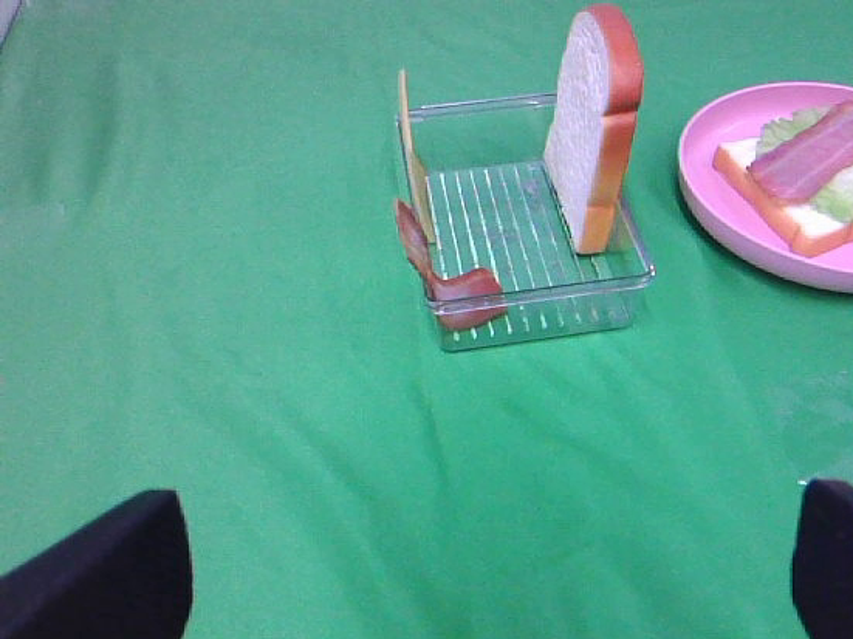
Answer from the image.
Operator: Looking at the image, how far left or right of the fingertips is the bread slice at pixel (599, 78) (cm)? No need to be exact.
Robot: Approximately 7 centimeters to the right.
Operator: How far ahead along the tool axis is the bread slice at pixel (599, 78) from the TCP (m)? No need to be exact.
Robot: Approximately 0.36 meters.
